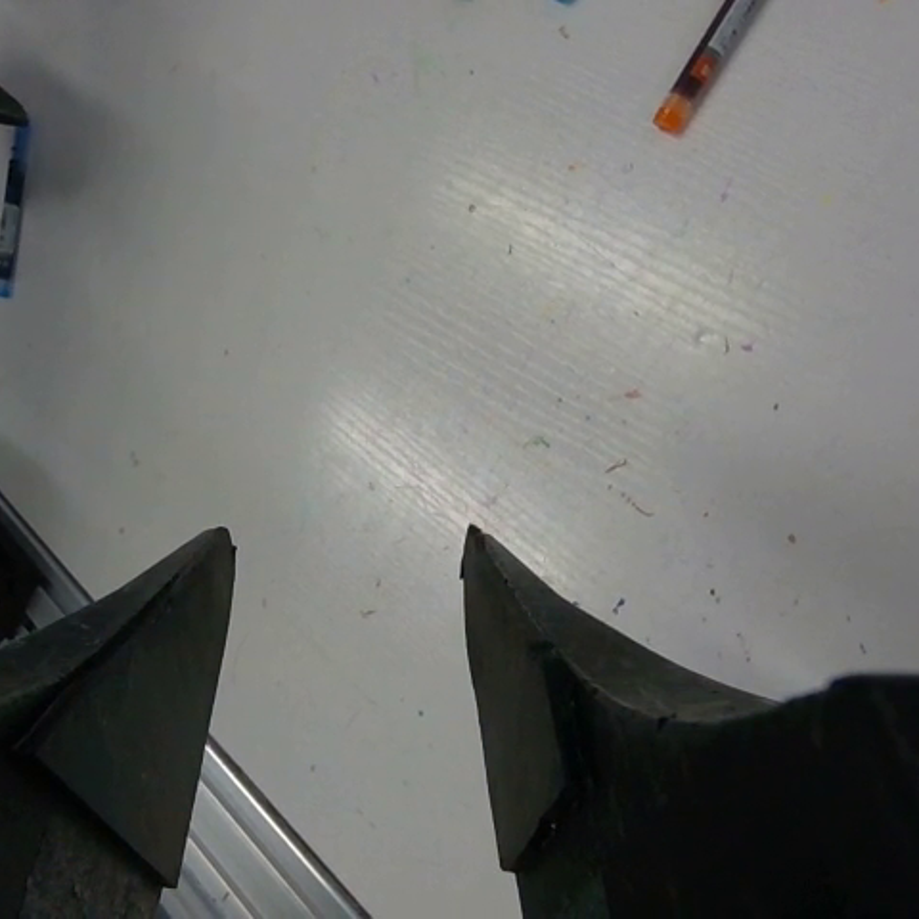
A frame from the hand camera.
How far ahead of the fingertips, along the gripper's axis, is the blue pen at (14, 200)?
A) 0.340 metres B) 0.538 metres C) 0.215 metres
A
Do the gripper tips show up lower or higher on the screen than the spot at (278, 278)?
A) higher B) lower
B
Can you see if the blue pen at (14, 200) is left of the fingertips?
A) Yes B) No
A
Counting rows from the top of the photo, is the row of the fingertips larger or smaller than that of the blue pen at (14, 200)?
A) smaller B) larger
B
